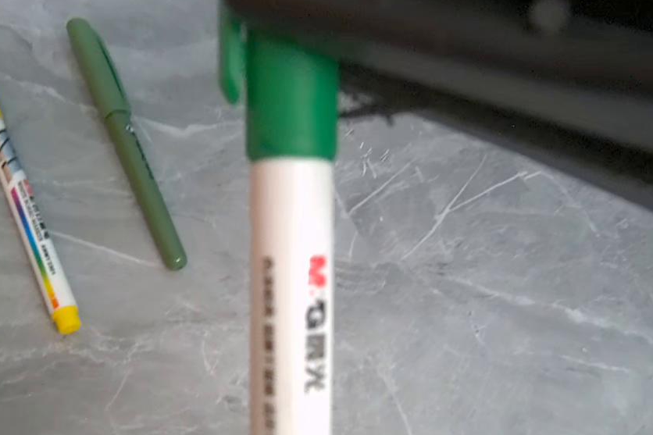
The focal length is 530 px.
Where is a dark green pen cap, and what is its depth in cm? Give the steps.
Pixel: (290, 98)
Edge pixels: (245, 96), (337, 96)
Size in the image = 337 - 245 = 92 px
Physical size ≈ 1.0 cm
Distance from the camera = focal length · physical size / size in the image = 530 · 1.0 / 92 = 5.8 cm
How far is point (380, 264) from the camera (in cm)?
28.9
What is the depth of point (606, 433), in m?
0.296
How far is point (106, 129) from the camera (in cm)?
26.2
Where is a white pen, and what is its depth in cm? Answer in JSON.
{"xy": [289, 316], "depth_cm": 6.0}
